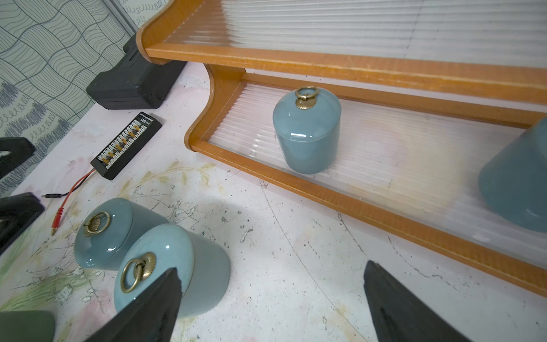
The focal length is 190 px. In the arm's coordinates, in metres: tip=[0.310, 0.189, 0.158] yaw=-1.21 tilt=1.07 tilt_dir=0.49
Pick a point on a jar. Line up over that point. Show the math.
Jar: pixel (168, 247)
Spot straight below the gripper: (301, 293)
Error right in the image ≈ -0.111 m
Error up in the image ≈ 0.030 m
Image right, in the arm's axes = (cos(yaw), sin(yaw)) = (cos(-1.21), sin(-1.21)) = (0.353, -0.936)
Image up, in the arm's axes = (-sin(yaw), cos(yaw)) = (0.936, 0.353)
Move = error right × image right + error up × image up = -0.111 × (0.353, -0.936) + 0.030 × (0.936, 0.353) = (-0.011, 0.114) m
Target = tip + move = (0.310, 0.189) + (-0.011, 0.114) = (0.299, 0.303) m
Distance to move = √((-0.011)² + 0.114²) = 0.115 m
Lined up to begin with (within 0.02 m)? 0.115 ≥ 0.02, so no
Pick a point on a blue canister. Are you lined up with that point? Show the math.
Blue canister: pixel (308, 109)
Spot straight below the gripper: (301, 293)
Error right in the image ≈ 0.030 m
Error up in the image ≈ 0.146 m
Image right, in the arm's axes = (cos(yaw), sin(yaw)) = (cos(-1.21), sin(-1.21)) = (0.353, -0.936)
Image up, in the arm's axes = (-sin(yaw), cos(yaw)) = (0.936, 0.353)
Move = error right × image right + error up × image up = 0.030 × (0.353, -0.936) + 0.146 × (0.936, 0.353) = (0.147, 0.023) m
Target = tip + move = (0.310, 0.189) + (0.147, 0.023) = (0.457, 0.212) m
Distance to move = √(0.147² + 0.023²) = 0.149 m
Lined up (within 0.02 m)? 0.149 ≥ 0.02, so no
